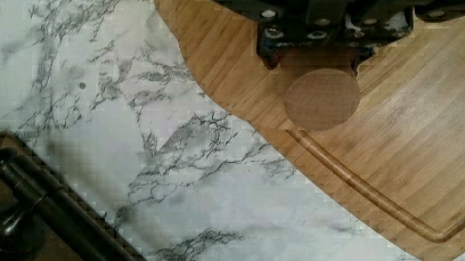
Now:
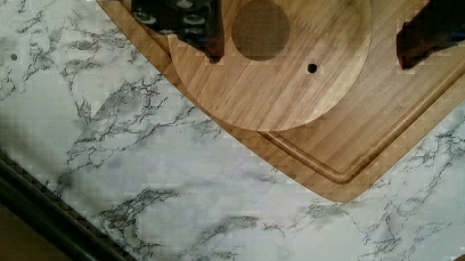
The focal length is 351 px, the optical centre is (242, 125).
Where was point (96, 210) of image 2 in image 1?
[153, 247]
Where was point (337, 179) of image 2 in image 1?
[432, 237]
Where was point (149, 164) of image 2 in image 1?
[214, 203]
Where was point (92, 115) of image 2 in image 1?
[158, 148]
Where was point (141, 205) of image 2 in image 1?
[202, 246]
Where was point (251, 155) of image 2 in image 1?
[326, 200]
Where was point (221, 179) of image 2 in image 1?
[291, 225]
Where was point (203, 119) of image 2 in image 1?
[275, 157]
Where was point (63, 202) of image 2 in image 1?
[120, 236]
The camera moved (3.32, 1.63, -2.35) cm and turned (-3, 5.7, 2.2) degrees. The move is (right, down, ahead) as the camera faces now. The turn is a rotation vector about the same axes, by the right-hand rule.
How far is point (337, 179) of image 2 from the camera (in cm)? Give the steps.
In image 1: (432, 237)
Lens distortion: small
With the camera's turn undone = (432, 237) rotated by (3, -5.7, -2.2) degrees = (390, 206)
Shift in x = 390 - 337 = 53 px
Pixels from centre = 390 - 242 = 148 px
Depth = (focal length × move right - pixels from centre × move ahead) / shift = (351 × 3.32 - 148 × (-2.35)) / 53 = (1165.32 - (-347.8)) / 53 = 1513.12 / 53 = 28.5 cm
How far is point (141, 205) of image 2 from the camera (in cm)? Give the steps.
In image 1: (202, 246)
Lens distortion: small
With the camera's turn undone = (202, 246) rotated by (3, -5.7, -2.2) degrees = (171, 230)
Shift in x = 171 - 141 = 30 px
Pixels from centre = 171 - 242 = -71 px
Depth = (focal length × move right - pixels from centre × move ahead) / shift = (351 × 3.32 - (-71) × (-2.35)) / 30 = (1165.32 - 166.85) / 30 = 998.47 / 30 = 33.3 cm
